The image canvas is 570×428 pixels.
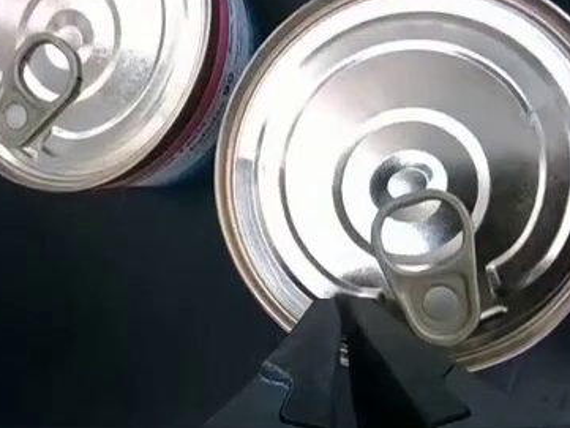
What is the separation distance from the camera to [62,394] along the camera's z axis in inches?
7.39

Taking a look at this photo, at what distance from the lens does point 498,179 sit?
0.12 metres

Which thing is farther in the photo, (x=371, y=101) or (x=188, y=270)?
(x=188, y=270)

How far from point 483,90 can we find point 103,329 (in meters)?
0.14

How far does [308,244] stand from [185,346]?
69mm

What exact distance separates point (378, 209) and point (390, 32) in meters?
0.04

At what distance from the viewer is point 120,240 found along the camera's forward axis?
0.593 ft

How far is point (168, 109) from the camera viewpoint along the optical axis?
0.440 feet

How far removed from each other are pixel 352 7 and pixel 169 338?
11.8 cm

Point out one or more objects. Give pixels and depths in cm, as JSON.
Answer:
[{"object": "tabbed can", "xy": [423, 165], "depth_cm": 12.4}]

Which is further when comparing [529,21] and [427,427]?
[529,21]

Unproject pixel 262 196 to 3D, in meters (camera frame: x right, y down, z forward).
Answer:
(-0.005, -0.004, 0.129)

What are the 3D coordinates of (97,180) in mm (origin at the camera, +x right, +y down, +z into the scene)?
(-49, -9, 137)

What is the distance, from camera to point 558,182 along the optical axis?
0.12 m

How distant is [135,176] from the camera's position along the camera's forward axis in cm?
14.2

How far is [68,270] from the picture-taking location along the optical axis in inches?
7.39

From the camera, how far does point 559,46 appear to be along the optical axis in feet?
0.37

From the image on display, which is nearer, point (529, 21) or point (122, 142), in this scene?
point (529, 21)
